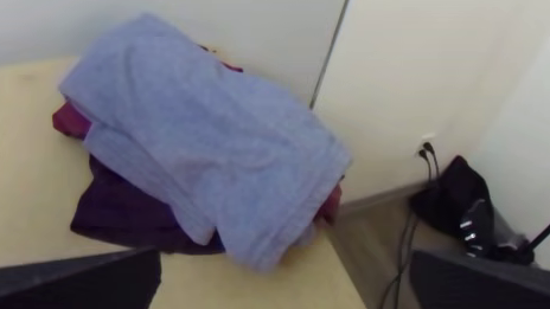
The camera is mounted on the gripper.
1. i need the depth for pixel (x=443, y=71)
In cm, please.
About 109 cm.
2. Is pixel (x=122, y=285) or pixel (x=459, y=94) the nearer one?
Pixel (x=122, y=285).
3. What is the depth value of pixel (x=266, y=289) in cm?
About 37 cm.
